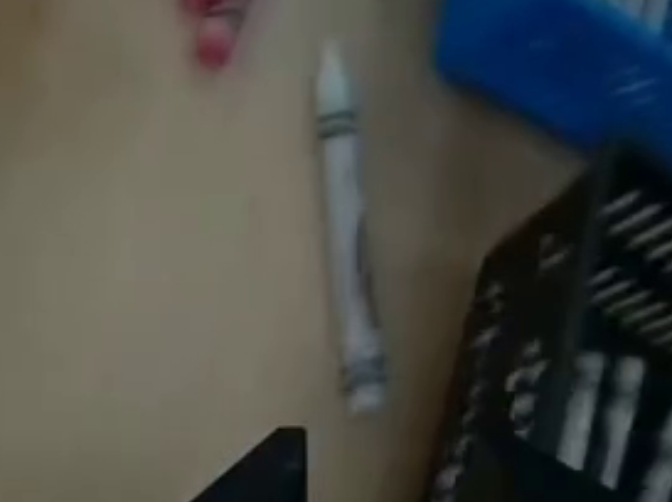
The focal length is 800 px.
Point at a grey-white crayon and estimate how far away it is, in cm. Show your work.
Pixel: (363, 375)
Opposite edges: (327, 43), (368, 410)
Apparent span = sqrt((368 - 327)**2 + (410 - 43)**2) = 369 px
Actual span ~ 9.2 cm
Depth = focal length * actual span / apparent span = 800 * 9.2 / 369 = 19.9 cm
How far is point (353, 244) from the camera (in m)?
0.19
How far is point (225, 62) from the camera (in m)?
0.19
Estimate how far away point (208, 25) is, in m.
0.18
